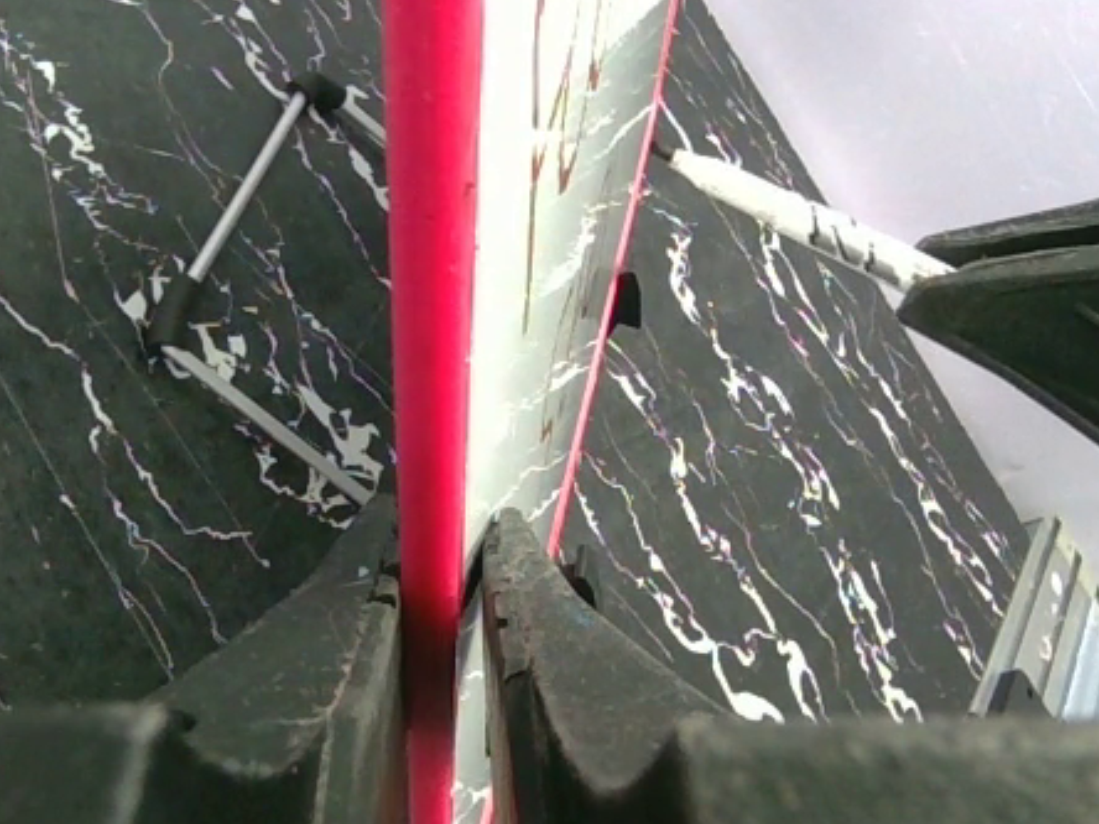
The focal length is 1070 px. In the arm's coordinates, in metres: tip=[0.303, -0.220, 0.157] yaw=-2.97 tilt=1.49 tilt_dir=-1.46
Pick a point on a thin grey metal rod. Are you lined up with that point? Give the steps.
Thin grey metal rod: at (293, 110)
Where the gripper would land if lowered straight down: (30, 746)
Error right in the picture ≈ 0.039 m
Error up in the picture ≈ 0.231 m
Picture right, in the arm's axes = (cos(yaw), sin(yaw)) = (cos(-2.97), sin(-2.97)) = (-0.985, -0.171)
Picture up, in the arm's axes = (-sin(yaw), cos(yaw)) = (0.171, -0.985)
Move = error right * picture right + error up * picture up = 0.039 * (-0.985, -0.171) + 0.231 * (0.171, -0.985) = (0.001, -0.234) m
New position = tip + move = (0.303, -0.220) + (0.001, -0.234) = (0.304, -0.454) m
Length of the move = sqrt(0.001^2 + (-0.234)^2) = 0.234 m
Lined up (within 0.02 m)? 0.234 >= 0.02, so no
